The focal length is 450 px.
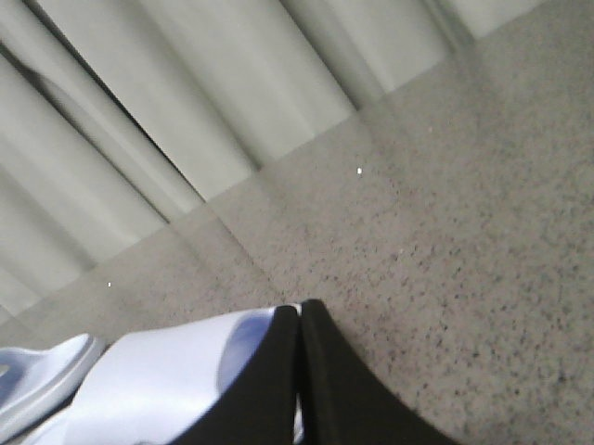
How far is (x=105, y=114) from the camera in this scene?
2.134ft

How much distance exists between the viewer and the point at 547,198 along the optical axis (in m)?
0.239

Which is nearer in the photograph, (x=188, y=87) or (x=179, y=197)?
(x=188, y=87)

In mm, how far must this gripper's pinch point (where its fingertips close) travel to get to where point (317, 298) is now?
174

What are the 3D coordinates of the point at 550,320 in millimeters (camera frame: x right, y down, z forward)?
(98, 42, 179)

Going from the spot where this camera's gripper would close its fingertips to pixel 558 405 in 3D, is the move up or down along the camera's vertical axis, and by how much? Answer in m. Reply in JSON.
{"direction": "down", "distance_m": 0.032}

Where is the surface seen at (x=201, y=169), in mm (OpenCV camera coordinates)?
(-146, -65, 672)

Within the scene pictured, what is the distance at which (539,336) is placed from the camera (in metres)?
0.176

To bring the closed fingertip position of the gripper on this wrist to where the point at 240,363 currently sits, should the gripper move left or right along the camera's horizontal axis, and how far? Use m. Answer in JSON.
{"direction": "left", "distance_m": 0.031}

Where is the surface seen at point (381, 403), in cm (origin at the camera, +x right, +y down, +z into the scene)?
(1.2, 2.9, 7.0)

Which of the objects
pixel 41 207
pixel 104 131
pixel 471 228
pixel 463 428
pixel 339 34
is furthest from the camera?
pixel 41 207

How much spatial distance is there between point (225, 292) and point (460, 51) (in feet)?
1.317

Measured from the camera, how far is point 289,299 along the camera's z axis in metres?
0.308

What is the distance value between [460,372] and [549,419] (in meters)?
0.039

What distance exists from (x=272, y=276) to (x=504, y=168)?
0.181 metres

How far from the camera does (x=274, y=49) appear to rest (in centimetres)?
59.0

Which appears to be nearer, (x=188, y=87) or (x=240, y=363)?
(x=240, y=363)

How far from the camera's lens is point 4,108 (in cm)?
66.5

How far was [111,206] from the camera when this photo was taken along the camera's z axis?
0.728 meters

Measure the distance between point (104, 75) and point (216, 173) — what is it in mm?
198

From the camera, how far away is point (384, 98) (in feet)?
1.899

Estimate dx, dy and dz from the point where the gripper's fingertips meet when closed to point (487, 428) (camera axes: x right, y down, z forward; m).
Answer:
(0.064, 0.043, 0.042)

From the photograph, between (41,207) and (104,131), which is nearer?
(104,131)

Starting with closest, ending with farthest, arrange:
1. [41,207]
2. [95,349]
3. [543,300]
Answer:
[543,300], [95,349], [41,207]

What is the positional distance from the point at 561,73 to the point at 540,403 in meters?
0.280

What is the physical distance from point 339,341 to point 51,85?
0.691 m

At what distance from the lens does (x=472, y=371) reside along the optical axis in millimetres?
181
